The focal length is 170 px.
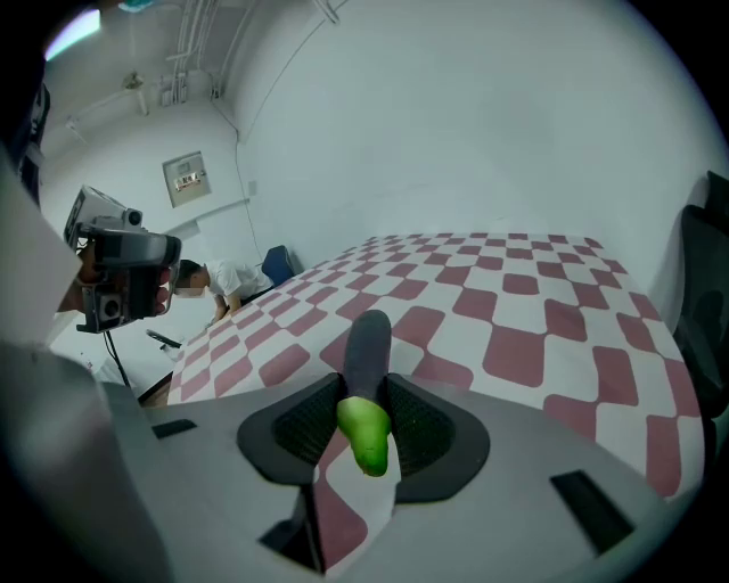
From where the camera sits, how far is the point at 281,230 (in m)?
1.585

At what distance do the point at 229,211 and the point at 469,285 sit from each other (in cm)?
231.7

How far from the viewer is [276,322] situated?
375mm

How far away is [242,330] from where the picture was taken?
1.246 ft

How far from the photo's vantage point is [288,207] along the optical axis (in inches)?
52.29

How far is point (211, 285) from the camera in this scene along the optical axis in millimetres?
985

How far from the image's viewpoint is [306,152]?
904 mm

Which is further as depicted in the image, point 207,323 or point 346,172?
point 207,323

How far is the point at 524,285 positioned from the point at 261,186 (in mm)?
2107

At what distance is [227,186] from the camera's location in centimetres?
145.8

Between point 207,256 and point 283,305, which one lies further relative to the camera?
point 207,256

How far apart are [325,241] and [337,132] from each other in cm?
72.8

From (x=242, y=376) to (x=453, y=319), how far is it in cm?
36.0

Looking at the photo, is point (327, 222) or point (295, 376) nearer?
point (295, 376)

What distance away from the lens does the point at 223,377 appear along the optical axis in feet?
0.793

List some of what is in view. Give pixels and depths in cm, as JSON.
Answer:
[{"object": "eggplant", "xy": [368, 339], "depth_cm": 12.3}, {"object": "green stem", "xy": [366, 435], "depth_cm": 7.6}, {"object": "red-and-white checkered table", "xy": [512, 329], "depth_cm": 18.8}]

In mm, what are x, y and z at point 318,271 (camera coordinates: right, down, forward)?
(-175, -68, 642)

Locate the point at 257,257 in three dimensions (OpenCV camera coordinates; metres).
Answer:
(-1.295, -0.383, 1.882)
